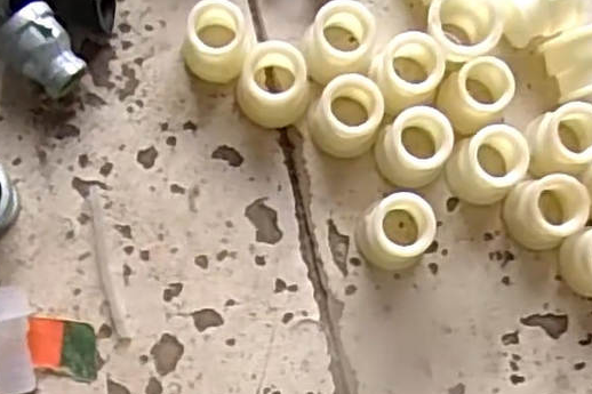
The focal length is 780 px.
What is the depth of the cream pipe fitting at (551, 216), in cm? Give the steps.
Endpoints: (502, 211), (589, 211)
True size ≈ 5.2 cm
Size in pixels = 589 − 502 = 87 px
Depth = focal length × true size ÷ size in pixels = 780 × 5.2 ÷ 87 = 46.6 cm
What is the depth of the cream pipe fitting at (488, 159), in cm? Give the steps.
Endpoints: (445, 166), (529, 165)
True size ≈ 4.9 cm
Size in pixels = √((529 − 445)² + (166 − 165)²) = 84 px
Depth = focal length × true size ÷ size in pixels = 780 × 4.9 ÷ 84 = 45.5 cm
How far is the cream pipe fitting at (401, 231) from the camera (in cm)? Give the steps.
Endpoints: (357, 231), (437, 231)
True size ≈ 4.6 cm
Size in pixels = 437 − 357 = 80 px
Depth = focal length × true size ÷ size in pixels = 780 × 4.6 ÷ 80 = 44.8 cm
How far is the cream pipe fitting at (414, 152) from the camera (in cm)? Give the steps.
Endpoints: (414, 106), (414, 189)
True size ≈ 4.9 cm
Size in pixels = 189 − 106 = 83 px
Depth = focal length × true size ÷ size in pixels = 780 × 4.9 ÷ 83 = 46.0 cm
